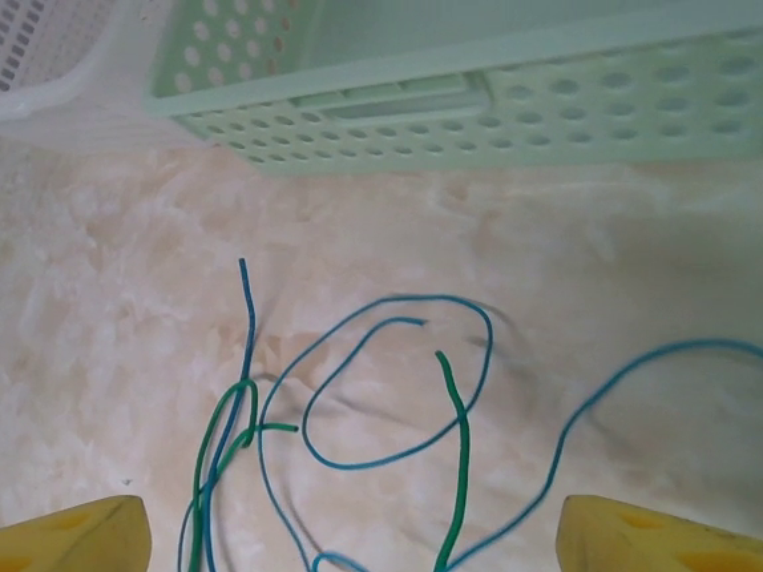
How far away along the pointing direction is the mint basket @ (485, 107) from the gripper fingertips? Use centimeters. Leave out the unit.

12.5

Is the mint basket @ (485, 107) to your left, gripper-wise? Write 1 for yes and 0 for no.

0

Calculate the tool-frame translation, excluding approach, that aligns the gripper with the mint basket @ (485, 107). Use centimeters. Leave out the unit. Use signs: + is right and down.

(4.6, -6.2)

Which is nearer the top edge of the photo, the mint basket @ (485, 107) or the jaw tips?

the mint basket @ (485, 107)

